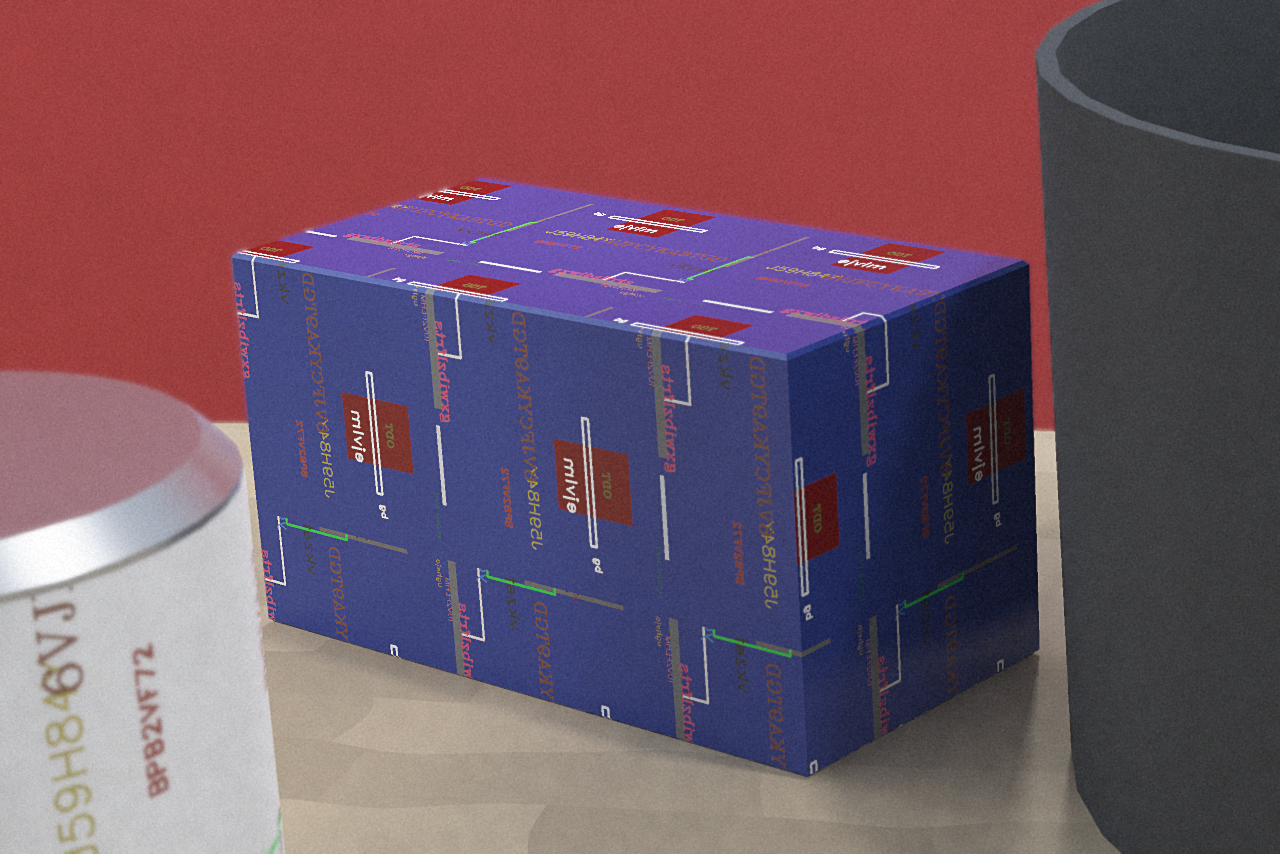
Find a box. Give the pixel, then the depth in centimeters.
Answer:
[649,460], 52.3 centimeters

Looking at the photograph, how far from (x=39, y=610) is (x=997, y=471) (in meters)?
0.26

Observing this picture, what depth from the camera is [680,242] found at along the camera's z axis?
1.863 feet

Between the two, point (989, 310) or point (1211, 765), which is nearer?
point (1211, 765)

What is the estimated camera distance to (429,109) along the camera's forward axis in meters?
2.94

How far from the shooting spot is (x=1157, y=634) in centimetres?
46.0

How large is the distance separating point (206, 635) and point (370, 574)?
0.24 m

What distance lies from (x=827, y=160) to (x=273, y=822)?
258.3 cm

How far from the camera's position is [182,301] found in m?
3.03

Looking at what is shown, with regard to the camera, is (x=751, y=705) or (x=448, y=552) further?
(x=448, y=552)

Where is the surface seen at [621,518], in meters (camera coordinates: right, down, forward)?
(-0.003, 0.015, 0.531)

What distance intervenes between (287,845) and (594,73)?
2.44 meters

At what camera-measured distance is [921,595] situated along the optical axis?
0.53 meters

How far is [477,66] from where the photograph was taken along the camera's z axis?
2926mm

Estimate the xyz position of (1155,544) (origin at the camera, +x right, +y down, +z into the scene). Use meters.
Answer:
(0.073, 0.017, 0.455)

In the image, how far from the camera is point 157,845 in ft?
1.09

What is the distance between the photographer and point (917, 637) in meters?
0.54
